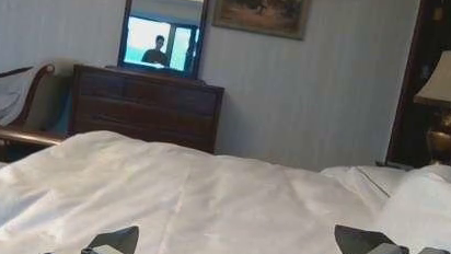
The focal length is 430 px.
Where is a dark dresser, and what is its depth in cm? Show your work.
Position in the image: (148, 107)
Edges: (73, 98), (218, 117)
Span in the image = √((218 - 73)² + (117 - 98)²) = 146 px
Real span ≈ 113.3 cm
Depth = focal length × real span / span in the image = 430 × 113.3 / 146 = 333.7 cm
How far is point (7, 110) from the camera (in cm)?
316.6
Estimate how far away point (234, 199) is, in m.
1.20
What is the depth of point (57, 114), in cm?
357.6
